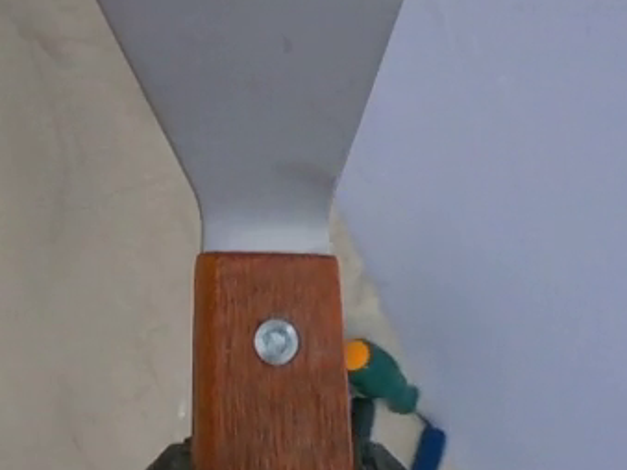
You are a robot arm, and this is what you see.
Question: Estimate the real-world distance between point (516, 350) and point (137, 461).
Answer: 221 millimetres

Question: What is the distance between the camera and point (552, 174)?
Answer: 344 millimetres

Question: what depth is point (561, 457) at
Answer: 497 millimetres

Question: How far away from the viewer does point (137, 461) sit?
Answer: 322 millimetres

Question: How far into the scene is point (407, 439), counting from the camera?
Answer: 519 millimetres

Question: Need to know the nearer one: point (359, 30) or point (128, 180).
Answer: point (359, 30)

